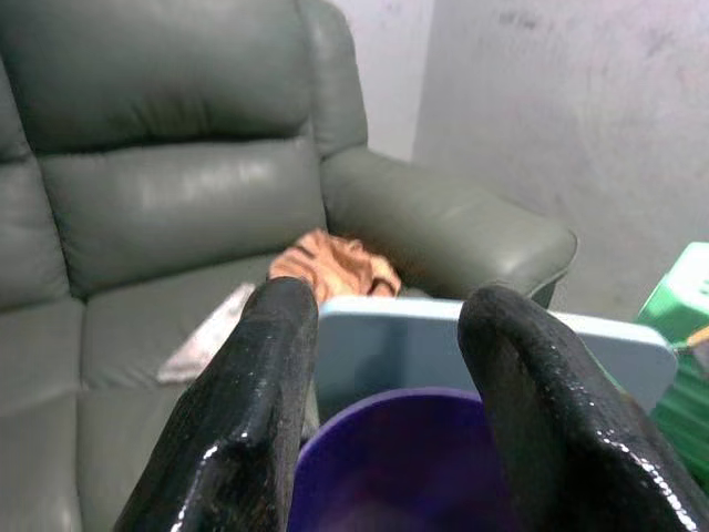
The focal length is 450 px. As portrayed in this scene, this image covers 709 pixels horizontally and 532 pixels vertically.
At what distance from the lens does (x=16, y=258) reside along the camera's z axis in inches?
31.60

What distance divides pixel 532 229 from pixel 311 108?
0.552m

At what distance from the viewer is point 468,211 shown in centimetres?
85.8

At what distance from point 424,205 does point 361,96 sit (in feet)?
1.347

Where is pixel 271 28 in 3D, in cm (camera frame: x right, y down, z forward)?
(-17.7, -48.0, 90.5)

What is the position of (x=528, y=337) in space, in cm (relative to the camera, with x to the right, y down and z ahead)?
(2.8, 1.2, 7.4)

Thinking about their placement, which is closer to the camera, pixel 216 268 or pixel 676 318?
pixel 676 318

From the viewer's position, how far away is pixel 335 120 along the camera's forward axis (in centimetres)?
105.7

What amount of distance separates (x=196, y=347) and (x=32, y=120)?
52.7 centimetres

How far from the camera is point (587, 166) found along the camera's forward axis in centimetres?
105.5

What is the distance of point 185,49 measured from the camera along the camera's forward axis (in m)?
0.831

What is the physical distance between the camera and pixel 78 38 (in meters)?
0.793

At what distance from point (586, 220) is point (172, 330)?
94.6 cm

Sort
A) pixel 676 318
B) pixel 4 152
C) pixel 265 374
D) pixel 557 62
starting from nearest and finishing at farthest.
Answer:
pixel 265 374, pixel 676 318, pixel 4 152, pixel 557 62

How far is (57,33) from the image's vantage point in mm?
789

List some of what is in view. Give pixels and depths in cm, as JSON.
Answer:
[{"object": "pale blue flat panel", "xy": [412, 353], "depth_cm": 46.8}]

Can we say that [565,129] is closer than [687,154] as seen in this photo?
No

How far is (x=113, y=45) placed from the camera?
2.632 feet
